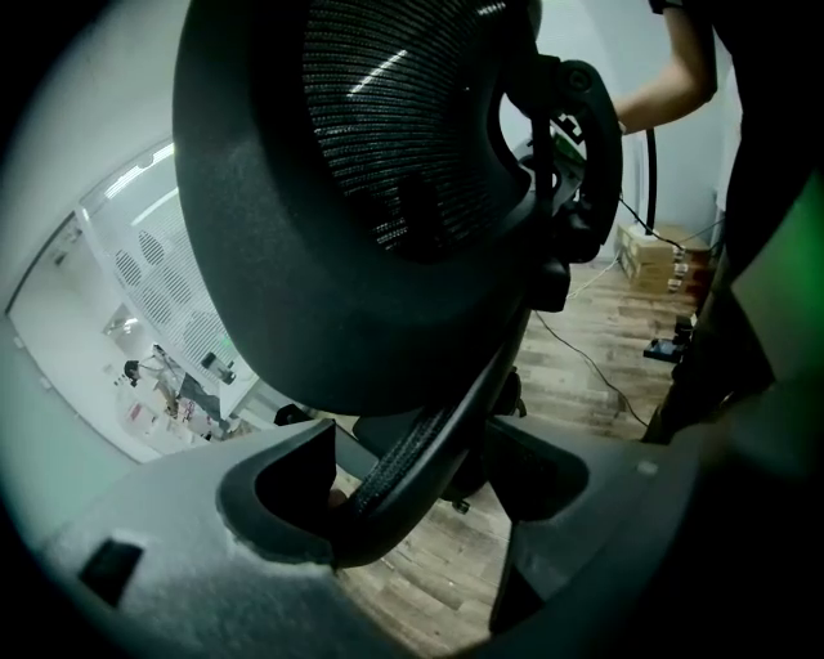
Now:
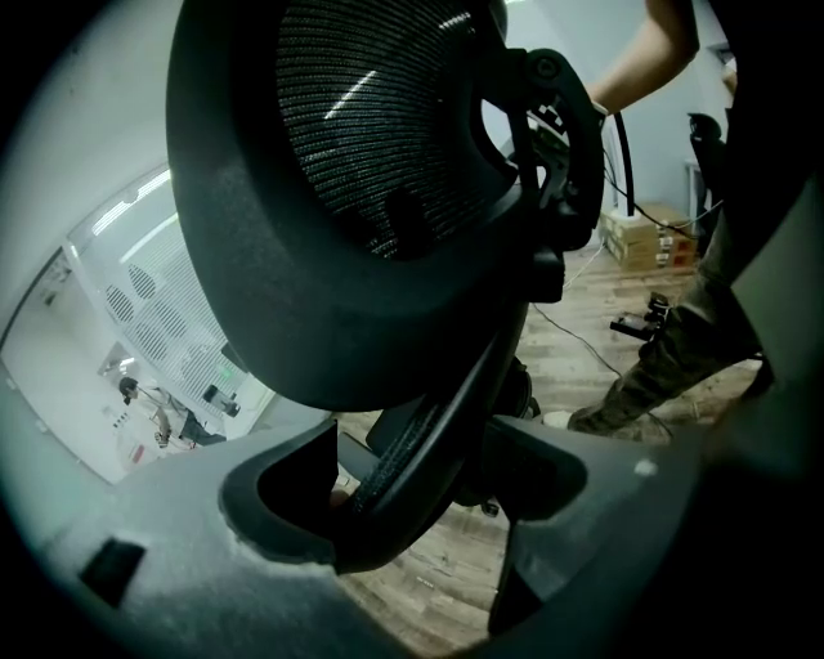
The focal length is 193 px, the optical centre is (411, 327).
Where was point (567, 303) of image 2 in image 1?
[568, 313]
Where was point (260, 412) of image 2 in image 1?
[254, 382]
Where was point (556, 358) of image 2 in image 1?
[549, 367]
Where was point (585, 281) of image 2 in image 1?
[591, 293]
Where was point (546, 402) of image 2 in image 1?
[531, 409]
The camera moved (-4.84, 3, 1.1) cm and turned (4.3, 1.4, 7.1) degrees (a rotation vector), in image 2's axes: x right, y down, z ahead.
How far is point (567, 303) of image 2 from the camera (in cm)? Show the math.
Same point in image 1: (568, 313)
Lens distortion: too large to triangulate
Estimated depth ~ 120.1 cm
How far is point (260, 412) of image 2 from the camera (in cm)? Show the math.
Same point in image 1: (254, 382)
Lens distortion: too large to triangulate
Estimated depth ~ 69.8 cm
